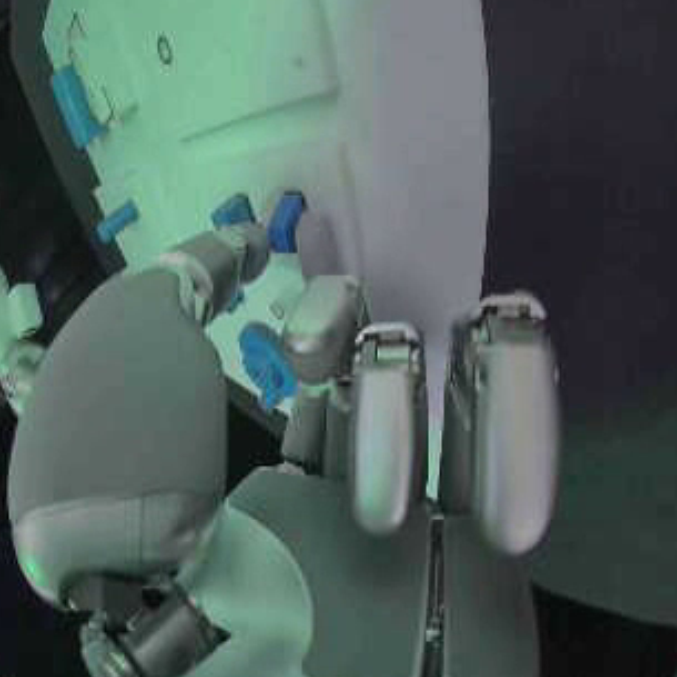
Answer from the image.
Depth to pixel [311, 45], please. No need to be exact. Pixel [311, 45] sits about 8 cm away.
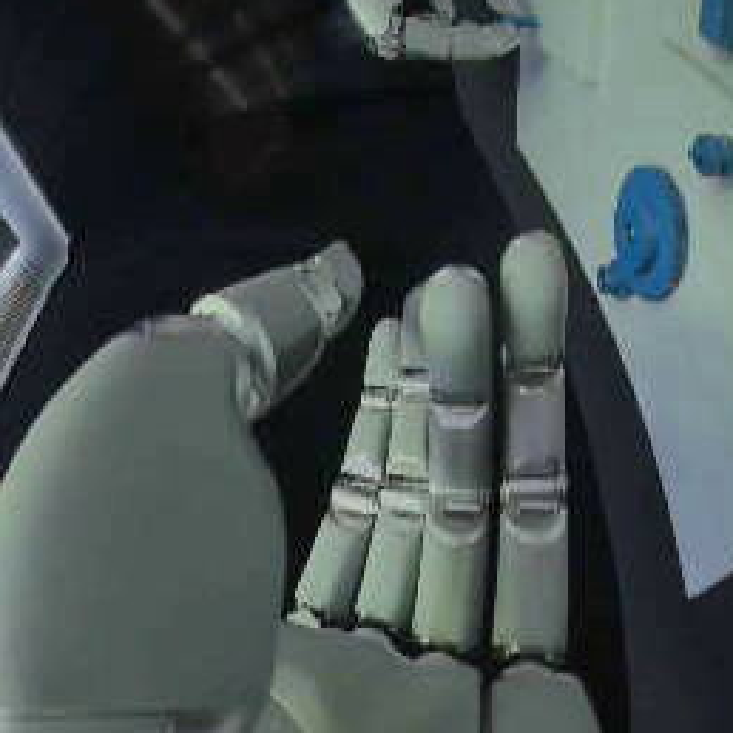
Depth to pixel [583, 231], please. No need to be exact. Pixel [583, 231] sits about 30 cm away.
